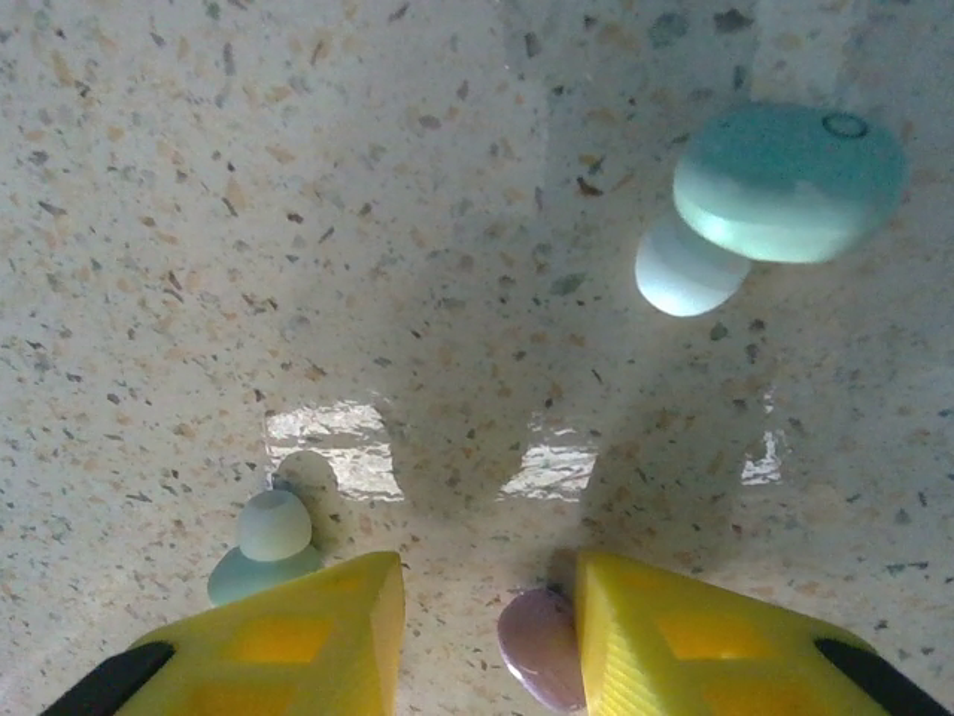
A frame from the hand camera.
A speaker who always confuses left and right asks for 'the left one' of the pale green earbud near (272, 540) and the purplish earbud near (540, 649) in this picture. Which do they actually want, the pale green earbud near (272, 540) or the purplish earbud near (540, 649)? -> the purplish earbud
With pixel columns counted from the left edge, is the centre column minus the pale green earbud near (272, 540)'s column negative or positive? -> positive
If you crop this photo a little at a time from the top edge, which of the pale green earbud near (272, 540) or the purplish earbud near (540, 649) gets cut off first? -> the pale green earbud
